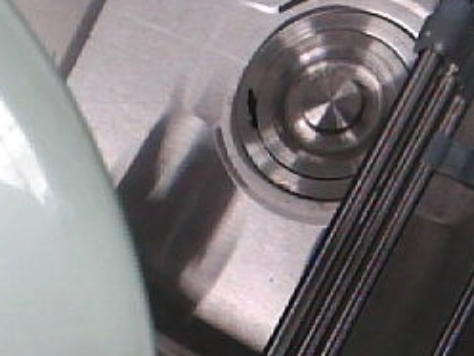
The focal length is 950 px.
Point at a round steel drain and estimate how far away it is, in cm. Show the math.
Position in the image: (320, 85)
Endpoints: (271, 182), (356, 10)
Size in pixels = sqrt((356 - 271)^2 + (182 - 10)^2) = 192 px
Physical size ≈ 10.8 cm
Distance = focal length * physical size / size in pixels = 950 * 10.8 / 192 = 53.4 cm
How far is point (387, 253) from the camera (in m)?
0.338
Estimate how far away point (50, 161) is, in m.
0.150
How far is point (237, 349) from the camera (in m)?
0.517
